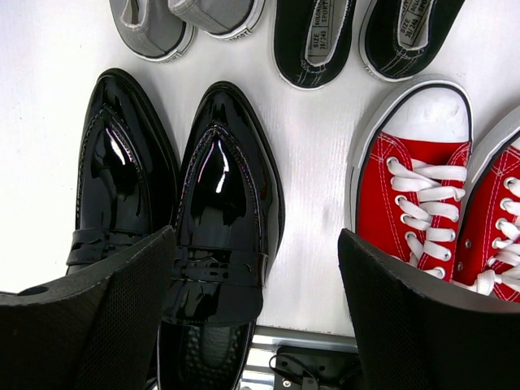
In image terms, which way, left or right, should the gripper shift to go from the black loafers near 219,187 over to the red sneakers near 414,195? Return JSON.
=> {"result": "right"}
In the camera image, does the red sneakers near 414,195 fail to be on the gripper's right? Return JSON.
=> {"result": "no"}
